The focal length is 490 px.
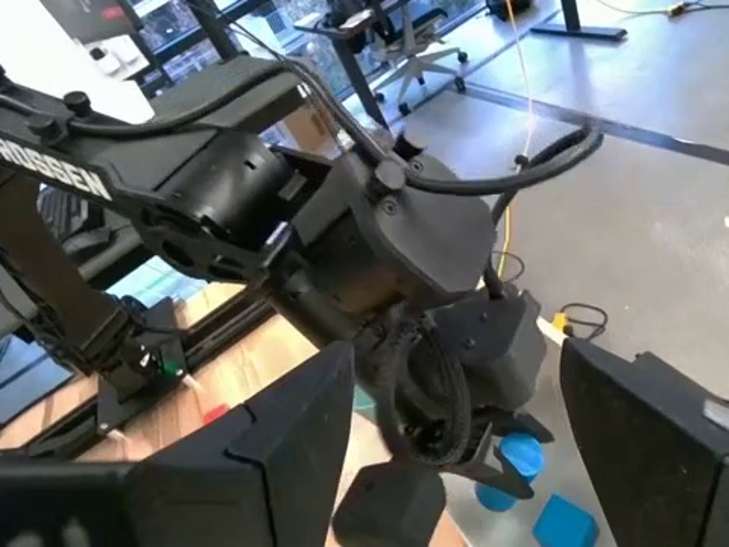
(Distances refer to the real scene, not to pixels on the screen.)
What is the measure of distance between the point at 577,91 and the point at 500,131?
0.48 meters

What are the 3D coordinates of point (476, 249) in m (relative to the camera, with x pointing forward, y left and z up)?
(0.209, -0.048, 0.010)

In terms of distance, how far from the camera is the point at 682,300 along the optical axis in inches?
56.05

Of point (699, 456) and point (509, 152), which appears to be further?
point (509, 152)

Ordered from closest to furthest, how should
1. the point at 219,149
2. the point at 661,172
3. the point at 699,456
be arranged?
1. the point at 699,456
2. the point at 219,149
3. the point at 661,172

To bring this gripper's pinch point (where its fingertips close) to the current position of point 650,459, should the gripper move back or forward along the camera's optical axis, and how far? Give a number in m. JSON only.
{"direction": "back", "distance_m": 0.039}

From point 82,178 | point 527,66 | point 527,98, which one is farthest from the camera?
point 527,66

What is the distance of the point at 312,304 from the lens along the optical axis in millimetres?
243

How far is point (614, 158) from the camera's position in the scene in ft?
6.76

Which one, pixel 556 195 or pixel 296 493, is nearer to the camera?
pixel 296 493

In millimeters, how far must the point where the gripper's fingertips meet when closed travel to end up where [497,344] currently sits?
130

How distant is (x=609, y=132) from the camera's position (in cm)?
220.4

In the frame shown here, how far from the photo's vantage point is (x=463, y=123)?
2889 millimetres

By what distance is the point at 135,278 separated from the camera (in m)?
1.05

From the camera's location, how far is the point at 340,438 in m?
0.09

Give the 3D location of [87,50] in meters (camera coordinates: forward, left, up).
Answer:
(1.228, 0.649, 0.525)

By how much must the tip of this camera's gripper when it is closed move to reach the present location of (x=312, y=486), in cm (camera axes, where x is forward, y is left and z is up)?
(-3.0, 3.0, -1.5)

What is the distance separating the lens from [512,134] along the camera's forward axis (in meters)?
2.57

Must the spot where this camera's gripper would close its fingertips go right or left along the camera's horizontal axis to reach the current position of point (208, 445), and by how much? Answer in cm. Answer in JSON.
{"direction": "left", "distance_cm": 4.1}

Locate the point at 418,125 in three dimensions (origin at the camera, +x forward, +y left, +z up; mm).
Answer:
(3136, -353, 949)

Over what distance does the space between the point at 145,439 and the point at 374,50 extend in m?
3.16

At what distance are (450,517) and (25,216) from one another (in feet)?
1.54

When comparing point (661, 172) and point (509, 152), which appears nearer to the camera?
point (661, 172)

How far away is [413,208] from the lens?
19.9 cm

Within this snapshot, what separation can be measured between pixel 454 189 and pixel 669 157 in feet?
7.06

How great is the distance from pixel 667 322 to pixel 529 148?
127.7 centimetres

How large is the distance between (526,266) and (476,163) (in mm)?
876
